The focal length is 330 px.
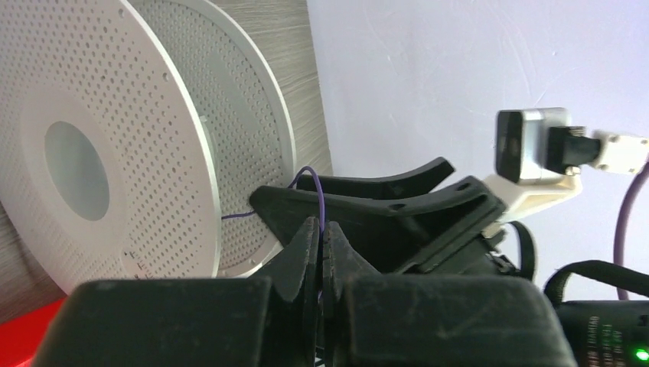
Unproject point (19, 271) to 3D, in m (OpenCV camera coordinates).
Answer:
(-0.218, 0.062, 0.234)

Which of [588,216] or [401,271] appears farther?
[588,216]

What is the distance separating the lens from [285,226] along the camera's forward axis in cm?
18.1

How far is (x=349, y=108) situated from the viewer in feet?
2.160

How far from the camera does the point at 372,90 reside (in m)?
0.626

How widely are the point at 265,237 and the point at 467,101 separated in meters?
0.501

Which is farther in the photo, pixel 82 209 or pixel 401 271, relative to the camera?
pixel 82 209

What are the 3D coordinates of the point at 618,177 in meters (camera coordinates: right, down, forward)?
(0.462, -0.012, 0.515)

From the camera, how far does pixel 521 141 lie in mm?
172

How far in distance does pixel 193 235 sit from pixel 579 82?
60.0 centimetres

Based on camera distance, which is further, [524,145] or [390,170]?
[390,170]

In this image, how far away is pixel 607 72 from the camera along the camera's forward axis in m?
0.481

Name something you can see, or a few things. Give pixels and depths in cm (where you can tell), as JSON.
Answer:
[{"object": "cable", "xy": [320, 195]}, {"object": "white perforated spool", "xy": [115, 138], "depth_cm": 14.5}]

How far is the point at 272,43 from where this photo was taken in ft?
1.612

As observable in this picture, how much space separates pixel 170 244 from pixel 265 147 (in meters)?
0.073

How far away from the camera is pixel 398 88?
1.991ft

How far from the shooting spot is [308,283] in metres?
0.080

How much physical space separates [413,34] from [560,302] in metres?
0.497
